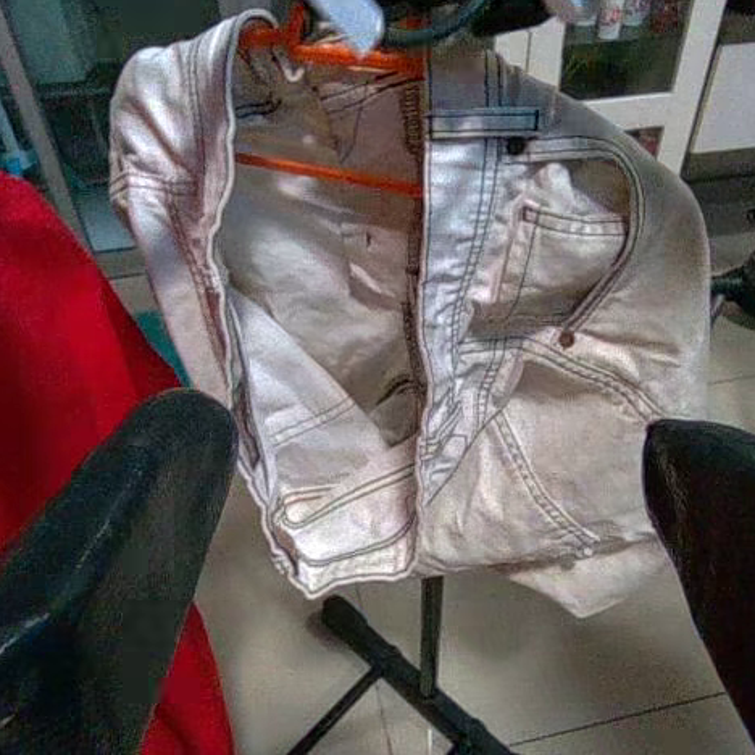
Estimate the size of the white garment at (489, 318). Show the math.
True span ≈ 29.3 cm
Opposite edges: (156, 294), (707, 334)
Span in the image = √((707 − 156)² + (334 − 294)²) = 552 px
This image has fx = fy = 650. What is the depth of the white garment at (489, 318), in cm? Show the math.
Depth = focal length × true span / span in the image = 650 × 29.3 / 552 = 34.5 cm
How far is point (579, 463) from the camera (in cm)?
36.9
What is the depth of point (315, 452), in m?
0.423
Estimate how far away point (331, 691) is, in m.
0.838
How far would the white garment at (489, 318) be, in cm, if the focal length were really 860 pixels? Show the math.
Depth = focal length × true span / span in the image = 860 × 29.3 / 552 = 45.6 cm
